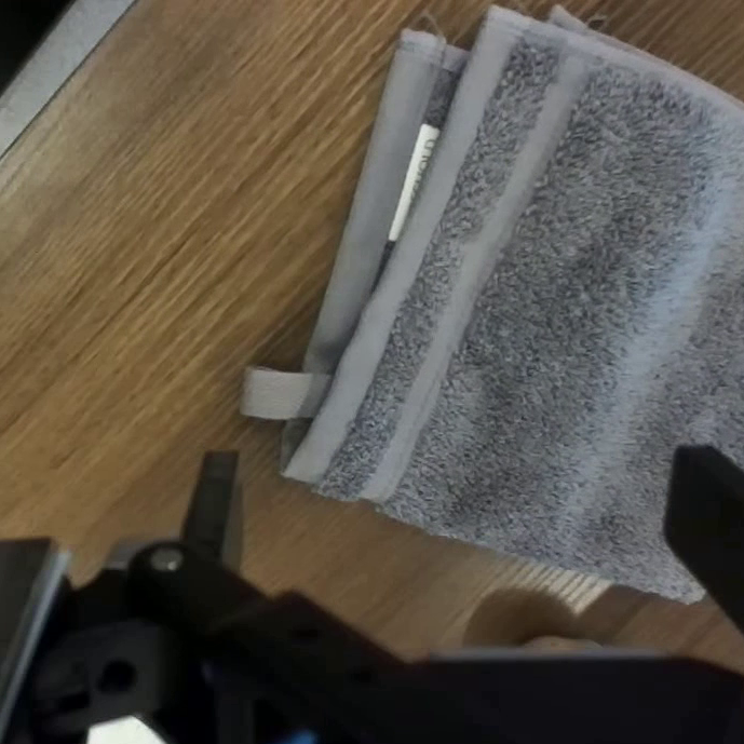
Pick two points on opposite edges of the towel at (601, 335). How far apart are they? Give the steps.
Actual size ≈ 18.4 cm
Endpoints: (505, 554), (713, 86)
Size in the image = √((713 − 505)² + (554 − 86)²) = 512 px
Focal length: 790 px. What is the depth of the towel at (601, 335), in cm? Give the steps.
Depth = focal length × actual size ÷ size in the image = 790 × 18.4 ÷ 512 = 28.4 cm
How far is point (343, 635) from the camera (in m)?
0.090
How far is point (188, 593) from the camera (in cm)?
10.6
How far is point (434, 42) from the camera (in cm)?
26.4
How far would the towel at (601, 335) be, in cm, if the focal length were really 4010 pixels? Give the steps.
Depth = focal length × actual size ÷ size in the image = 4010 × 18.4 ÷ 512 = 144.1 cm
